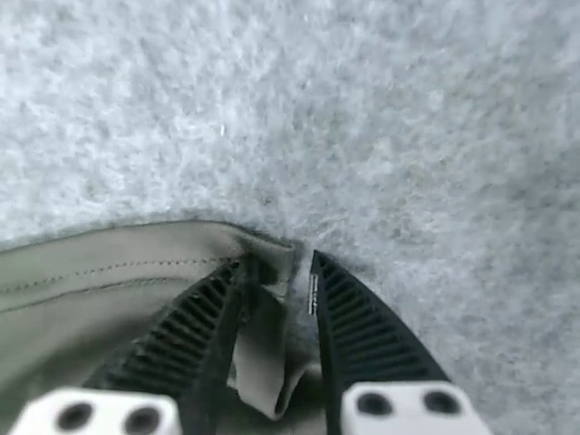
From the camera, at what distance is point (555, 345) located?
13.0 cm

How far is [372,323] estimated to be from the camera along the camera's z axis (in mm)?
99

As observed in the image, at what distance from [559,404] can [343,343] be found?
100 mm

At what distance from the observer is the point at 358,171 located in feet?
0.36

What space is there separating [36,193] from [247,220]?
61mm

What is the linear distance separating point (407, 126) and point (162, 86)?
62mm

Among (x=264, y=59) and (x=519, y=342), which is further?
(x=519, y=342)

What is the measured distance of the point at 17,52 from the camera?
0.335 ft

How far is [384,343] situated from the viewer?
0.305 ft

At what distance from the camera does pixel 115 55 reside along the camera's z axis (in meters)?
0.10

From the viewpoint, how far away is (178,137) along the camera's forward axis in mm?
109

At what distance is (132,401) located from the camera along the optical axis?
2.94 inches

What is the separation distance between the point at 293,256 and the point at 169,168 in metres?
0.04

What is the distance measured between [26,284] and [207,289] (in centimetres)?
6.1

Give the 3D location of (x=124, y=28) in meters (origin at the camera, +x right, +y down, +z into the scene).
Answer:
(-0.038, -0.044, 0.098)

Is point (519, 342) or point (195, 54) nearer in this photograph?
point (195, 54)

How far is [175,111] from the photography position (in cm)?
10.6

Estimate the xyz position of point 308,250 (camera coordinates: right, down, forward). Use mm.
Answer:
(7, 11, 121)

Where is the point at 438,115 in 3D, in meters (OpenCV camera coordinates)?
(0.038, -0.024, 0.102)

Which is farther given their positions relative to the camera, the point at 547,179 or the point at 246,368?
the point at 246,368

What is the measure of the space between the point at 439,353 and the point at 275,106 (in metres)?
0.10
